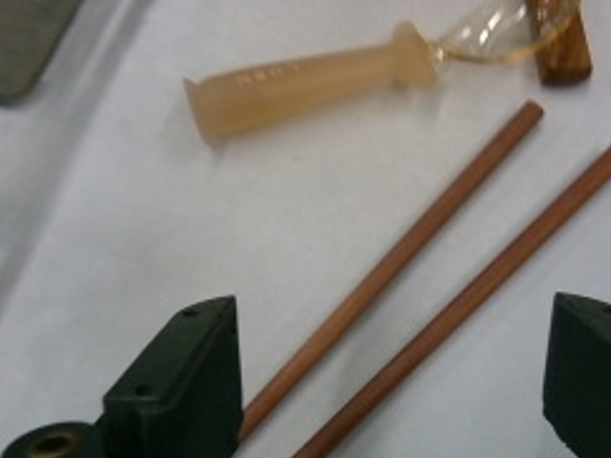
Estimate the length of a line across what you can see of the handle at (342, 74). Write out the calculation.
True span ≈ 8.4 cm
Edges: (195, 114), (430, 51)
Apparent span = √((430 − 195)² + (114 − 51)²) = 243 px
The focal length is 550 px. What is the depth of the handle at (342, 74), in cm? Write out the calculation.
Distance = focal length × true span ÷ apparent span = 550 × 8.4 ÷ 243 = 19.0 cm
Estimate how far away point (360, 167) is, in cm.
18.0
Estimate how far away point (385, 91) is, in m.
0.188
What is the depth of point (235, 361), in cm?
9.5
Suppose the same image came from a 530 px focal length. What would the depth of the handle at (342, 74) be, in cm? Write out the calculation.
Distance = focal length × true span ÷ apparent span = 530 × 8.4 ÷ 243 = 18.3 cm
